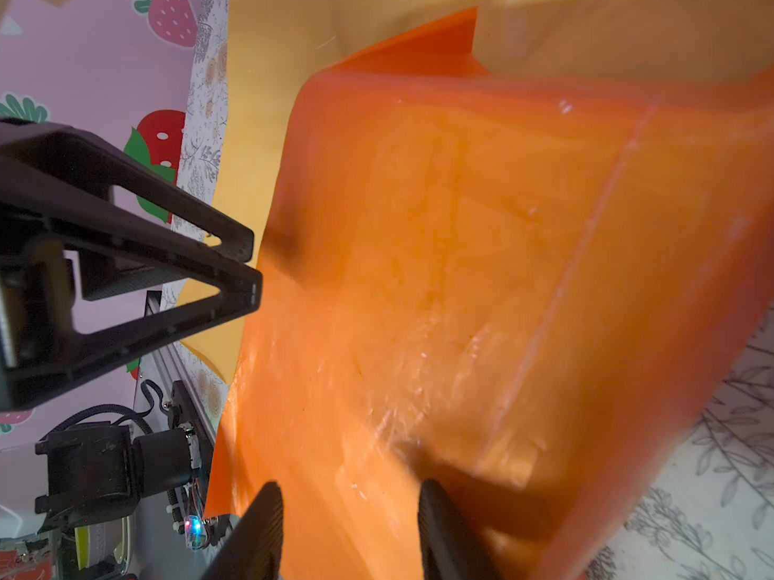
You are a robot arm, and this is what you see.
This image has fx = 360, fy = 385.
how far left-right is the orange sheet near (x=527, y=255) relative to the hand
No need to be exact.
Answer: 4 centimeters right
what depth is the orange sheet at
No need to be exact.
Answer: approximately 8 centimeters
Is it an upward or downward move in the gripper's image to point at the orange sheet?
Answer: up
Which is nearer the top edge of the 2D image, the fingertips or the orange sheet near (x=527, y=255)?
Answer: the orange sheet near (x=527, y=255)
